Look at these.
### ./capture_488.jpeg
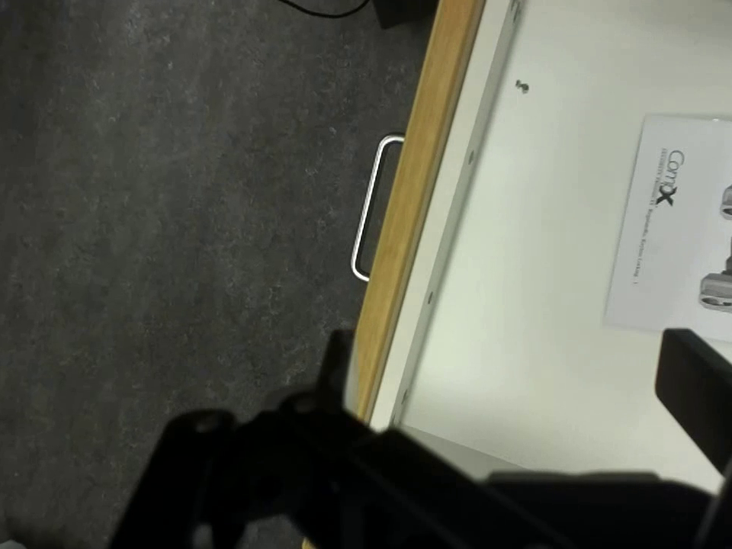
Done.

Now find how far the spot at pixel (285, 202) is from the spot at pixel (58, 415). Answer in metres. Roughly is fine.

0.9 metres

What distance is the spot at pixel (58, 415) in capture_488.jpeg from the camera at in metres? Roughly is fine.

1.6 metres

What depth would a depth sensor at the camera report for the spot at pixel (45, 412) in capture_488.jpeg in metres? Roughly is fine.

1.6 metres

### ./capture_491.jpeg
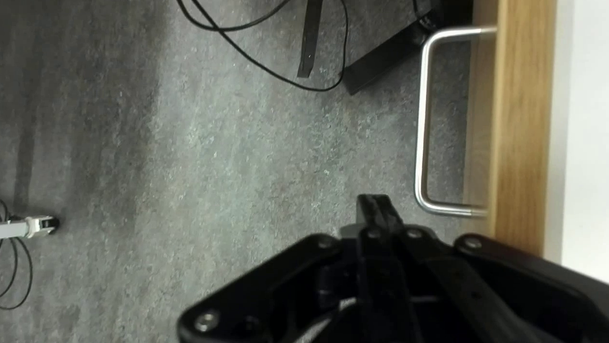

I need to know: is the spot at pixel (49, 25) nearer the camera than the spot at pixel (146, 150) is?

No

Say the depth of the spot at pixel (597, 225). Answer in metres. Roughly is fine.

0.2 metres

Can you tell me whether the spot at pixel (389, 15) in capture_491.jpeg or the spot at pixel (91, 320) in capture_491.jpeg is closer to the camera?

The spot at pixel (389, 15) in capture_491.jpeg

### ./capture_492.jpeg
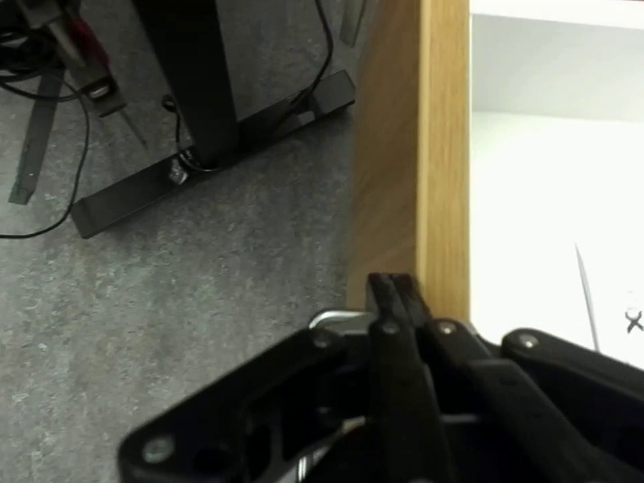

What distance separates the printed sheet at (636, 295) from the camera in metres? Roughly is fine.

0.3 metres

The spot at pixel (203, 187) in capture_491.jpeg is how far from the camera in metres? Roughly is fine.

1.2 metres

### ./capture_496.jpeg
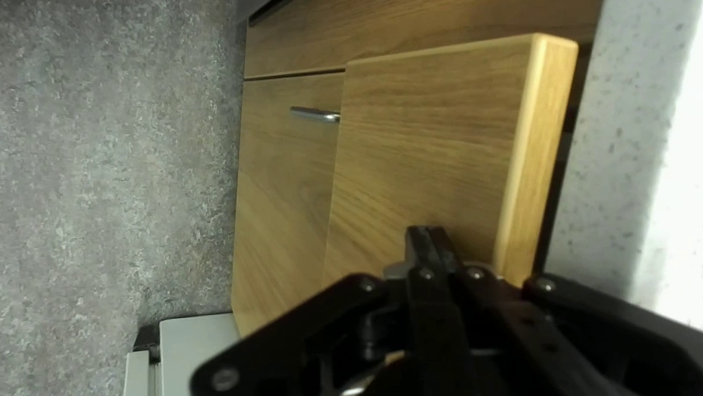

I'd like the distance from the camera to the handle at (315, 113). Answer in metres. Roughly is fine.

0.4 metres

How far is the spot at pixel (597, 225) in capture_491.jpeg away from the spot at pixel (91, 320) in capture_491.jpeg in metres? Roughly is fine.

1.6 metres

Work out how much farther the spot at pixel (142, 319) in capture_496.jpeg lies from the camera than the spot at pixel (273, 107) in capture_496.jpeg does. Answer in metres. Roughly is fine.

0.4 metres

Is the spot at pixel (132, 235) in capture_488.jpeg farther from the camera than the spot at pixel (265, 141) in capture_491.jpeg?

Yes

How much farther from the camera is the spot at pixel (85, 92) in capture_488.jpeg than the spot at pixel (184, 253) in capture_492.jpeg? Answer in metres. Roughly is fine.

0.3 metres

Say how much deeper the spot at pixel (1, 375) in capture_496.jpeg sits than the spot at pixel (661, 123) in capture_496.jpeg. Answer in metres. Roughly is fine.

0.7 metres

